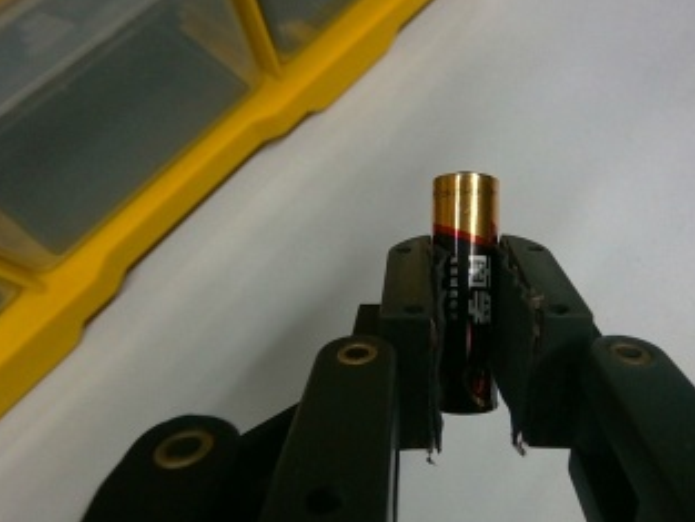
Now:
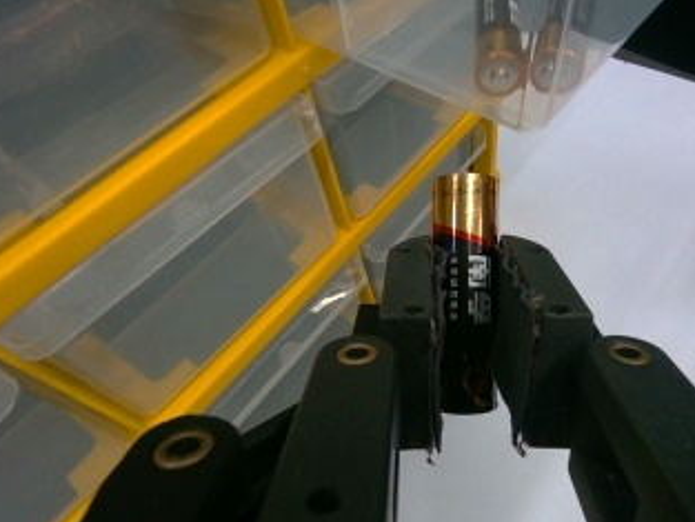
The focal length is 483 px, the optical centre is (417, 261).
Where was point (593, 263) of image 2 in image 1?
[610, 39]
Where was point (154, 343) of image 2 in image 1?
out of view
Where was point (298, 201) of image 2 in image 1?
out of view
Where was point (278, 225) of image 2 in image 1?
out of view
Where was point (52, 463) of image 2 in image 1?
out of view
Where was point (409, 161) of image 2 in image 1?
out of view
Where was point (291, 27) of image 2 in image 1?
out of view
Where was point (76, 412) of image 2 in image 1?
out of view
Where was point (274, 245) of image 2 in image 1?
out of view
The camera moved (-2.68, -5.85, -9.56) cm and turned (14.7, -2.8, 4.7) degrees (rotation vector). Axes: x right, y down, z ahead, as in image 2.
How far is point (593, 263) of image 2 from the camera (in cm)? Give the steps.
In image 1: (610, 39)
Lens distortion: small
Without the rotation = (610, 39) rotated by (-14.7, 2.8, -4.7) degrees = (608, 159)
Disparity in y = 159 - 263 = -104 px
Pixels from centre = 159 - 261 = -102 px
Depth = (focal length * move down - pixels from centre * move ahead) / disparity = (483 * (-5.85) - (-102) * (-9.56)) / (-104) = (-2825.55 - 975.12) / (-104) = -3800.67 / (-104) = 36.5 cm
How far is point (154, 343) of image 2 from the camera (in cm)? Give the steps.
In image 1: out of view, so can't triangulate
Depth ≈ 17.2 cm
